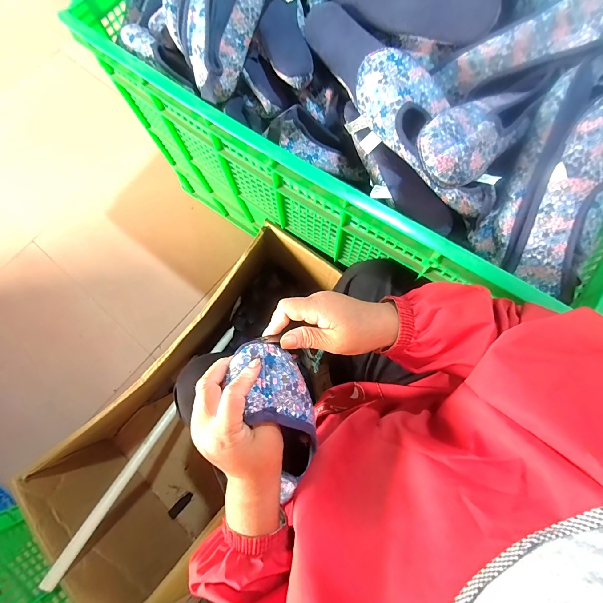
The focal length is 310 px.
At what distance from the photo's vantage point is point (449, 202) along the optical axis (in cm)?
46.6

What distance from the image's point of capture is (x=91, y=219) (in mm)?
1115

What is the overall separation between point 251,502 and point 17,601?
589 mm

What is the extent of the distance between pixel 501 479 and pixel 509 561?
6.5 centimetres

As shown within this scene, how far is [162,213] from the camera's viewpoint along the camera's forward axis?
988 mm

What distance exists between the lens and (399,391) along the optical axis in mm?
511

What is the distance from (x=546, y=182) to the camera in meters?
0.40

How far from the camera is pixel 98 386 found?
1.05 m

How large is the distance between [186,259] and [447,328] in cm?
90.5

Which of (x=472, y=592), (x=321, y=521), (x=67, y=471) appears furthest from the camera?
(x=67, y=471)

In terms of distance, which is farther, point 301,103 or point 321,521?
point 301,103

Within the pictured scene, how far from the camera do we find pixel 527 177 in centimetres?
41.9

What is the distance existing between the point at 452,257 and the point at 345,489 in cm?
31.6

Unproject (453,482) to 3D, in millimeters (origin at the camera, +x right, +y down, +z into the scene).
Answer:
(127, 151, 261)

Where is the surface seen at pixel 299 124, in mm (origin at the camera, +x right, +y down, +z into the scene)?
(-4, -291, 515)

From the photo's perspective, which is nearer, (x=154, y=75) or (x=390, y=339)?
(x=390, y=339)

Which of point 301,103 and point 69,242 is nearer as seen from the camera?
point 301,103

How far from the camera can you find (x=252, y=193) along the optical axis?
67.6cm

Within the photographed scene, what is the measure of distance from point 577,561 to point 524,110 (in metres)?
0.51

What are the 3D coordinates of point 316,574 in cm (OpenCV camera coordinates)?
(1.2, 20.8, 23.8)

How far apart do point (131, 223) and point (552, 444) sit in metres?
1.07

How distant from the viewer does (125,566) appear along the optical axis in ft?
2.10

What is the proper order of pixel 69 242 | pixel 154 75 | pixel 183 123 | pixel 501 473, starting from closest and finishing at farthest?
pixel 501 473 → pixel 154 75 → pixel 183 123 → pixel 69 242
